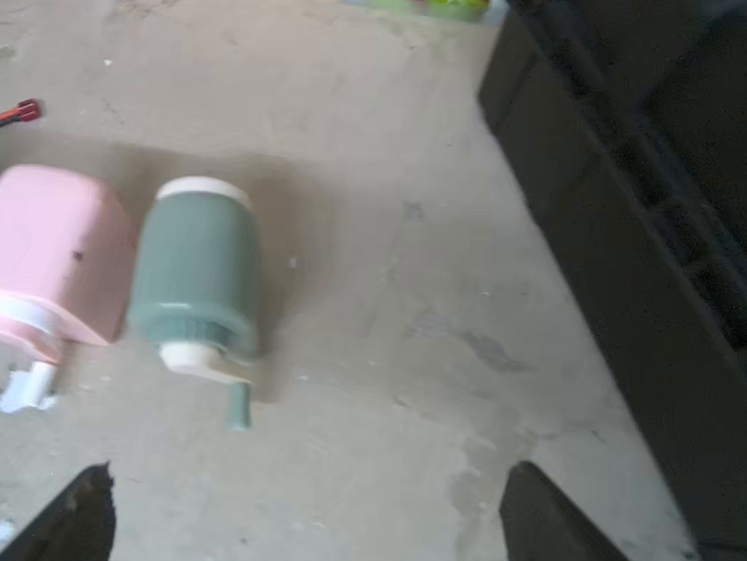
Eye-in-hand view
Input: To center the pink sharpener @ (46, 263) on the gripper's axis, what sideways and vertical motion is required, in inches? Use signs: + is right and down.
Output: [-4.6, 1.0]
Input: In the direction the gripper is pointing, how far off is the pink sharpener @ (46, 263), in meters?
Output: 0.120
